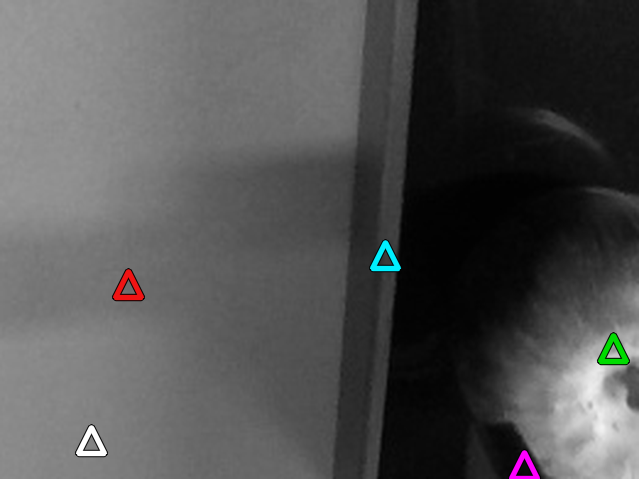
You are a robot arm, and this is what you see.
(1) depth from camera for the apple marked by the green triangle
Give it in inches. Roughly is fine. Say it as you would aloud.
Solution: Nine inches.
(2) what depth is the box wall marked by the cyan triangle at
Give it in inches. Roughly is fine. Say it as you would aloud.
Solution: Seven inches.
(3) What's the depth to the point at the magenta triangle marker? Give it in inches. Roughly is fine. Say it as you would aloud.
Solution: Six inches.
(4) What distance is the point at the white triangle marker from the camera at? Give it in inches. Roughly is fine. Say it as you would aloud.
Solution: Twelve inches.
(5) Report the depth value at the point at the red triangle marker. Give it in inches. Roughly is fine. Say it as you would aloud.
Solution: Eleven inches.
